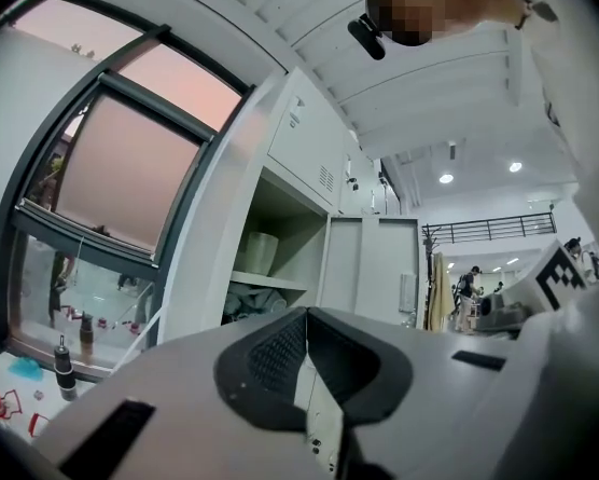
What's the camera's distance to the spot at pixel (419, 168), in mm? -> 4344 millimeters
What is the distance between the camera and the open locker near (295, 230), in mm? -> 572 millimeters
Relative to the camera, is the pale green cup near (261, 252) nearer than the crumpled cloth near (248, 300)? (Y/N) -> Y
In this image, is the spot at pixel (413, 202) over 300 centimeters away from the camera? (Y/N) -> Y
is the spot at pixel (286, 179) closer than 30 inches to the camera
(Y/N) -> Y
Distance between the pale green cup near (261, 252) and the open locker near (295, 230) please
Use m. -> 0.209 meters
